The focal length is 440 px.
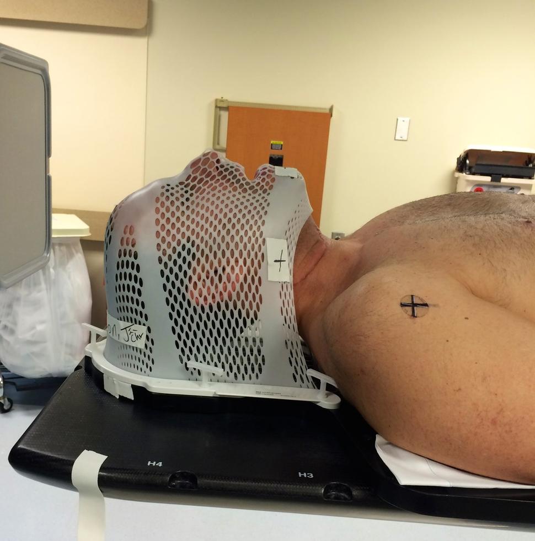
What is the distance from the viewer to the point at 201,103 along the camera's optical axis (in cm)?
204

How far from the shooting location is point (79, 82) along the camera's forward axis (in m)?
2.02

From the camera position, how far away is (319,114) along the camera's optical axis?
200 cm

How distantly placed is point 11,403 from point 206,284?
139 cm

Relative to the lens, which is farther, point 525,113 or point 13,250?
point 525,113

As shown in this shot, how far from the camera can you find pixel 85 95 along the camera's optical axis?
203 cm

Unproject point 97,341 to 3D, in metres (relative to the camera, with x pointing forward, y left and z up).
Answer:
(0.90, 0.35, -0.14)

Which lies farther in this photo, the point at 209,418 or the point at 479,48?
the point at 479,48

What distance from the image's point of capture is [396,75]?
2.02m

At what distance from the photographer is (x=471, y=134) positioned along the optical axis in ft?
6.80

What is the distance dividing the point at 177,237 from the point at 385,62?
1732 millimetres

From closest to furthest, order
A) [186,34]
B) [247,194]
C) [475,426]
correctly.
1. [475,426]
2. [247,194]
3. [186,34]

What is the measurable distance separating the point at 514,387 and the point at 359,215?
1.73 meters

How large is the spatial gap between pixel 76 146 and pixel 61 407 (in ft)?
5.61

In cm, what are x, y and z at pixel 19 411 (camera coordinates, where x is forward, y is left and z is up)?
(166, 93, -53)

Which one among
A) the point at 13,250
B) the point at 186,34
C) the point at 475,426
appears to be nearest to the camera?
the point at 475,426

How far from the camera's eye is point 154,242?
673 millimetres

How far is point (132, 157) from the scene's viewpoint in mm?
2090

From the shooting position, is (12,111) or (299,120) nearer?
(12,111)

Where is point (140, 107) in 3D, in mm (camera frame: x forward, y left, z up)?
(2039, 583, 752)

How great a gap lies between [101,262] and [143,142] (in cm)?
62

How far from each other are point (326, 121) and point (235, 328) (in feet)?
5.12

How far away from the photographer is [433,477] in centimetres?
52
